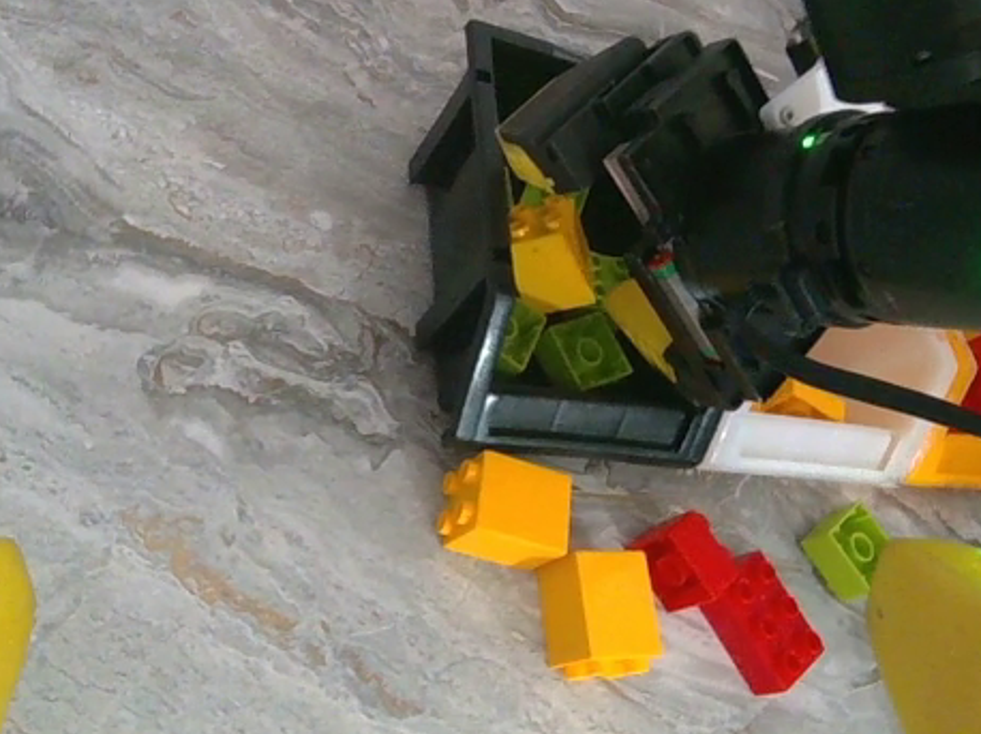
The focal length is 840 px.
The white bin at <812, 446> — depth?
About 369 mm
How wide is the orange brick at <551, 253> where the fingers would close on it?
About 28 mm
